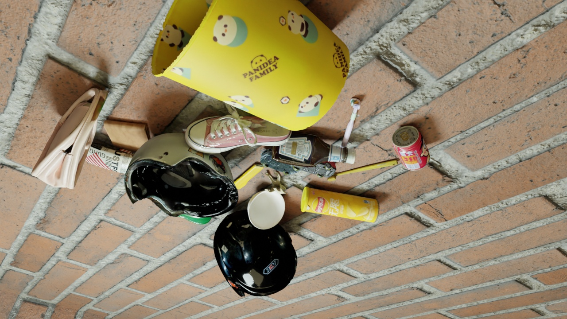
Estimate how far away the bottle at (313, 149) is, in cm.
96.4
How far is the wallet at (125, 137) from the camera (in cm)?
103.4
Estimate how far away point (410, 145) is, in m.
0.897
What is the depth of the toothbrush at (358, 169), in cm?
105.8
